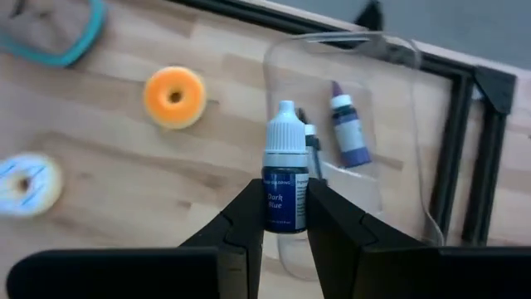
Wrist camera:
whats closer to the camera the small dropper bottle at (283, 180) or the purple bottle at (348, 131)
The small dropper bottle.
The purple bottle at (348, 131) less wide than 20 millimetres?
Nope.
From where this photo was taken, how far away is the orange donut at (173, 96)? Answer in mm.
363 millimetres.
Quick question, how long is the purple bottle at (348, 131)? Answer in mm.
120 millimetres.
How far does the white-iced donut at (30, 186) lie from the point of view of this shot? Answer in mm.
343 millimetres.
